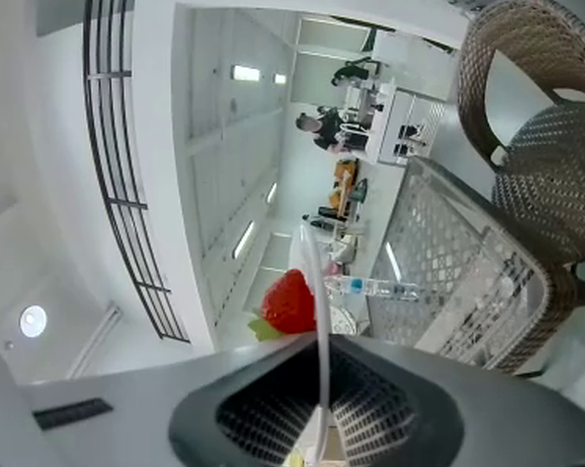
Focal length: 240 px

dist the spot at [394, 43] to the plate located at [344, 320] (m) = 4.25
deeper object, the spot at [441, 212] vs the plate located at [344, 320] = plate located at [344, 320]
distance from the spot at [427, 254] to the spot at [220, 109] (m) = 3.29
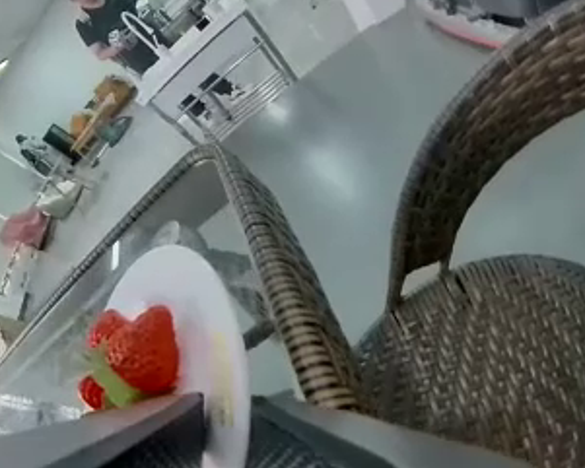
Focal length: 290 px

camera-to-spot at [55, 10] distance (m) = 3.13
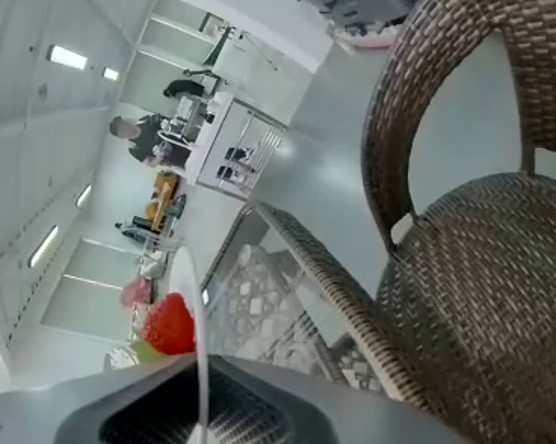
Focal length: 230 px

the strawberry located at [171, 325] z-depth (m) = 0.12
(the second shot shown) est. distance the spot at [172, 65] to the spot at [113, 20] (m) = 0.88
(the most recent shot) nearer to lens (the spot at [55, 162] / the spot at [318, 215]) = spot at [318, 215]
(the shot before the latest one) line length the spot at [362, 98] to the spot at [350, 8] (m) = 0.68
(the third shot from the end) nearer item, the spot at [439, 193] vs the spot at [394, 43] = spot at [439, 193]
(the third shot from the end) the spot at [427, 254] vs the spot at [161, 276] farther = spot at [161, 276]
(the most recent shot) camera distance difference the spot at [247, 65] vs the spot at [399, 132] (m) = 3.10
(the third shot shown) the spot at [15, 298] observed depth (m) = 1.88
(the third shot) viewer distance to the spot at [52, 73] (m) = 1.66
